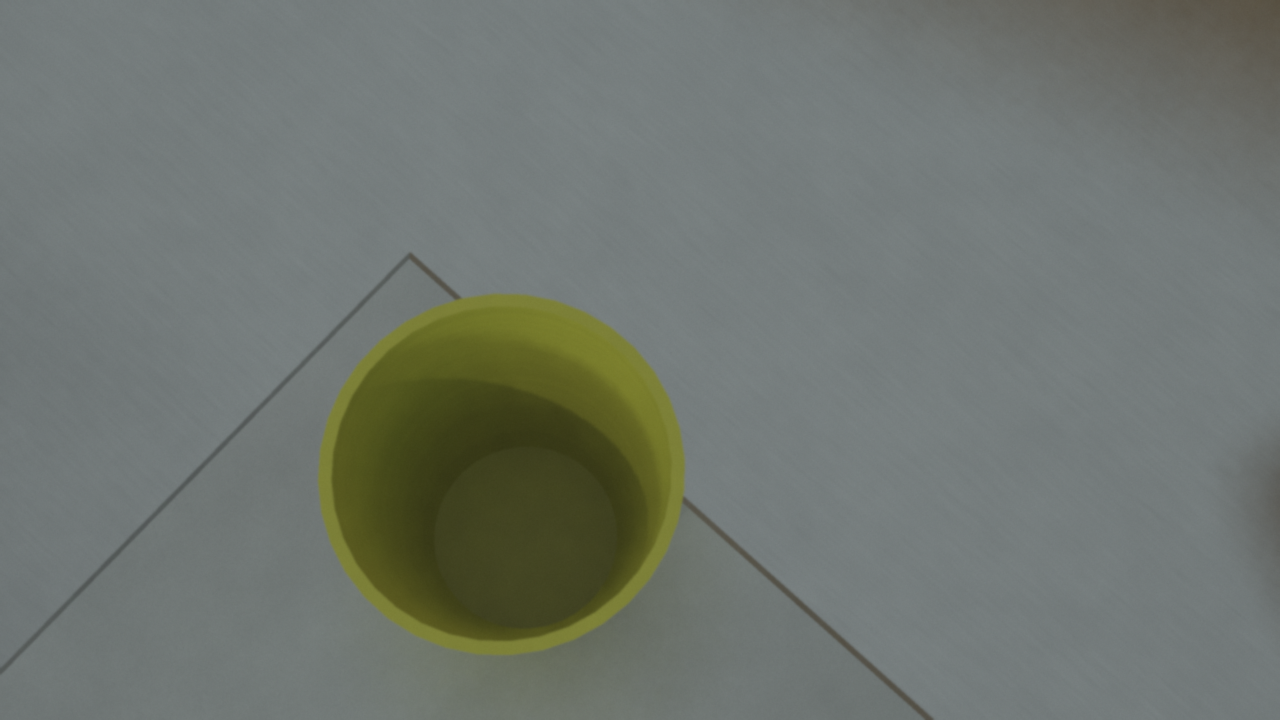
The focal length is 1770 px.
the spot at pixel x=622, y=333 depth value (m)	1.404
front-most of the cup @ x=501, y=474, the spot at pixel x=879, y=243	cup @ x=501, y=474
the spot at pixel x=606, y=378 depth (from camera) (m)	0.419
distance from camera to the spot at pixel x=387, y=582 (m)	0.404
closer one (the spot at pixel x=1156, y=497, the spot at pixel x=57, y=719)	spot at pixel x=57, y=719
